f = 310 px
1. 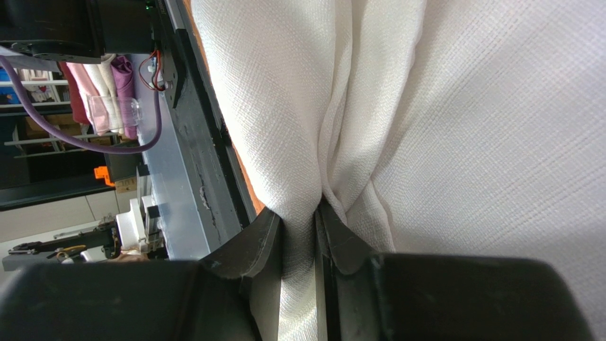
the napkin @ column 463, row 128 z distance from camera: 8.9 centimetres
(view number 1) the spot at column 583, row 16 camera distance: 6.5 centimetres
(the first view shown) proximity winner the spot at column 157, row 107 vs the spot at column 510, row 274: the spot at column 510, row 274
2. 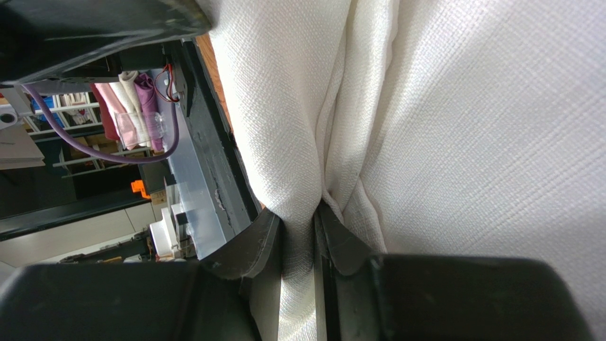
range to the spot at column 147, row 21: 8.2 centimetres
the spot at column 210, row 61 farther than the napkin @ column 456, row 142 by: 19.6 centimetres
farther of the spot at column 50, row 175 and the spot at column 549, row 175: the spot at column 50, row 175
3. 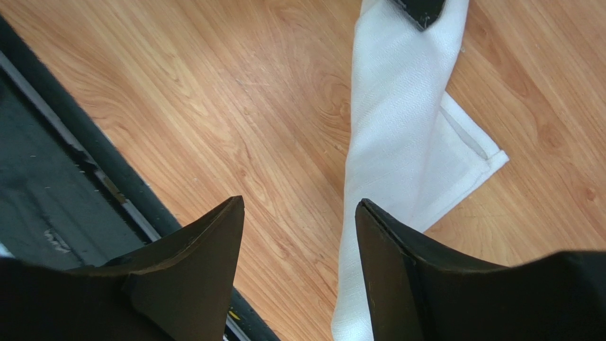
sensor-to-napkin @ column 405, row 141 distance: 20.0 centimetres
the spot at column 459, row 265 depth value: 6.7 centimetres
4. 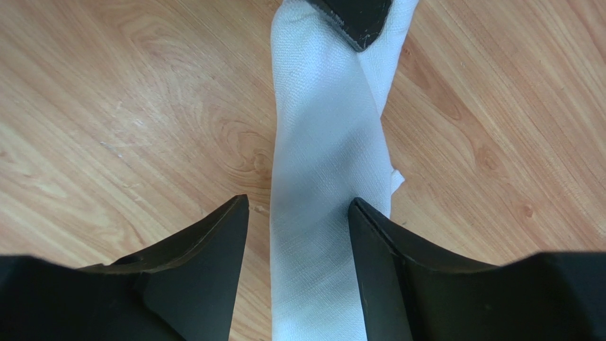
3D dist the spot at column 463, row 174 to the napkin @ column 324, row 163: 10.1 centimetres
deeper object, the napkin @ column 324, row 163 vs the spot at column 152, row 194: the spot at column 152, row 194
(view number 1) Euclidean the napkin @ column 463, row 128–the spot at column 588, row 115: 2.8 centimetres
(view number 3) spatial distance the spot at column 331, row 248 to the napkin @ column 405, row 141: 10.3 centimetres
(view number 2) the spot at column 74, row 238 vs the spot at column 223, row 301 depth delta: 356.9 centimetres
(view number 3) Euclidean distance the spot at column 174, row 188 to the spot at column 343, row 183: 13.9 centimetres
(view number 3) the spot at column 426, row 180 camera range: 22.2 centimetres
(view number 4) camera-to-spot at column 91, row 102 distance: 15.4 centimetres
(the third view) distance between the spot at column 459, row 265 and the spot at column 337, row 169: 16.5 centimetres
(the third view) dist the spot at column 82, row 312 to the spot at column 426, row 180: 21.7 centimetres
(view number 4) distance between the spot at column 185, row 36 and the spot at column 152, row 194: 8.6 centimetres
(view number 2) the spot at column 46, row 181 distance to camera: 412.2 centimetres
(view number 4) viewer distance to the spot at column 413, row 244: 8.8 centimetres
